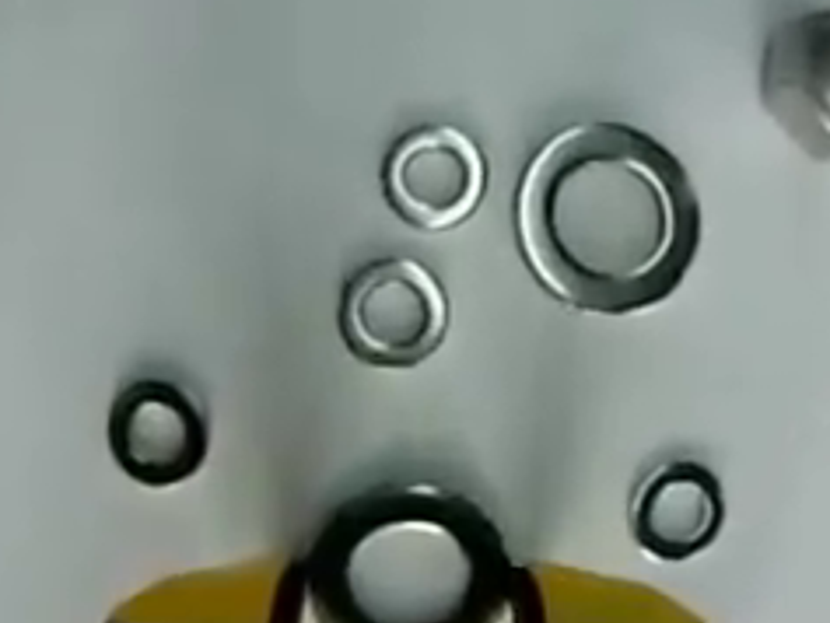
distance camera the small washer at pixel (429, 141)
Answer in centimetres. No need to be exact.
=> 13 centimetres
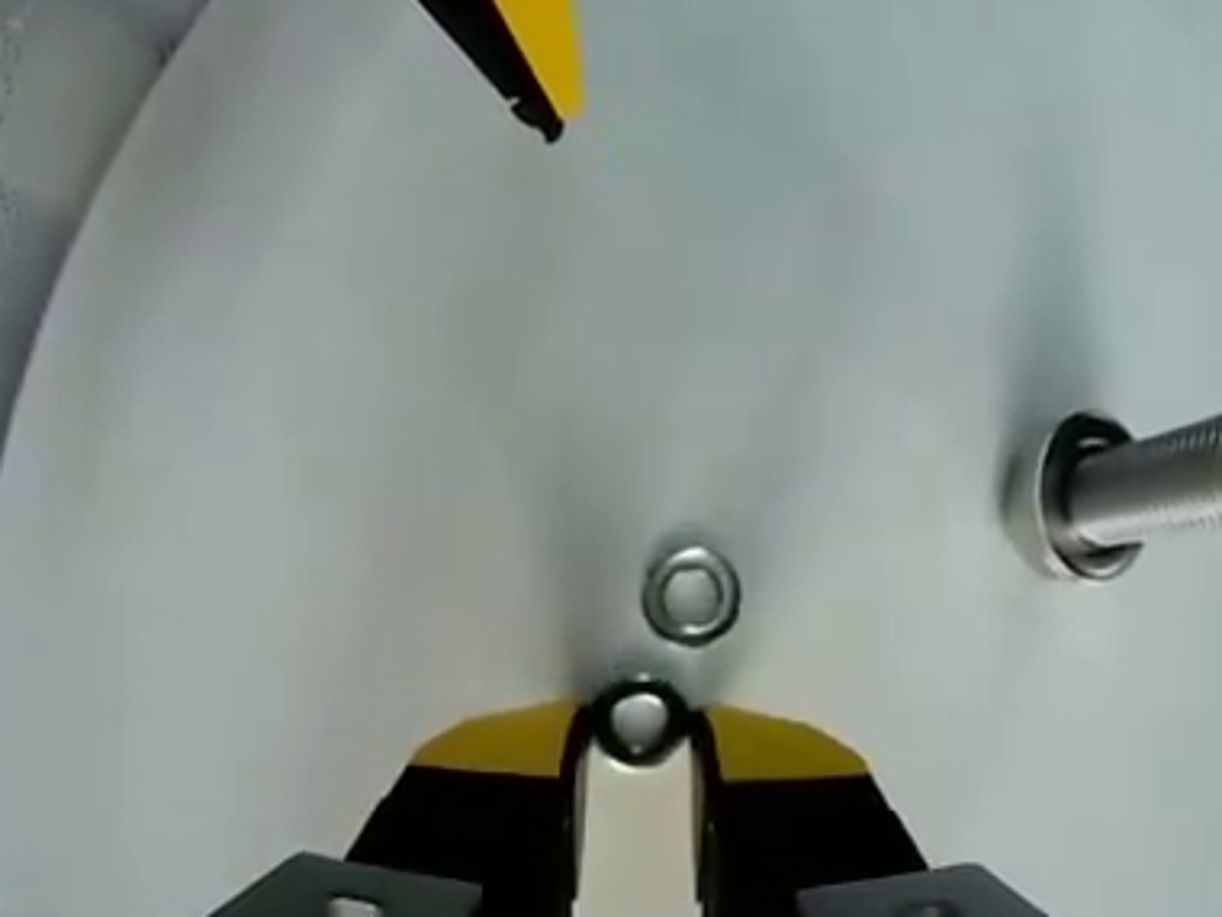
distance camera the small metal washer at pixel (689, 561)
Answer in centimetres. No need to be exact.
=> 13 centimetres
